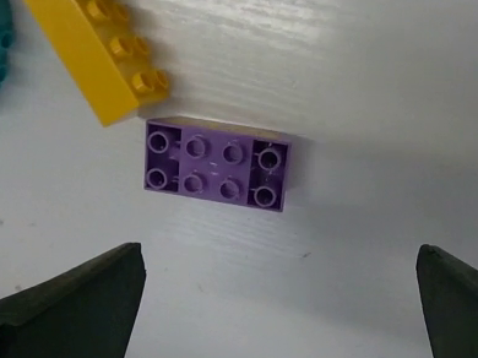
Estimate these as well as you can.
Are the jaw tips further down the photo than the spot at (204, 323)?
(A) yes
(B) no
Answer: (B) no
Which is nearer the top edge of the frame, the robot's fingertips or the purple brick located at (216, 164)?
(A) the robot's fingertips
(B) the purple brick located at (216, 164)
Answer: (B) the purple brick located at (216, 164)
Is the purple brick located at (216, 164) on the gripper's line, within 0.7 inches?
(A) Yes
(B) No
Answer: (B) No
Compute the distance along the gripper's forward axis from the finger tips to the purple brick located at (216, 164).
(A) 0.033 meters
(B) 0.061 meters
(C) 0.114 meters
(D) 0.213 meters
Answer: (B) 0.061 meters
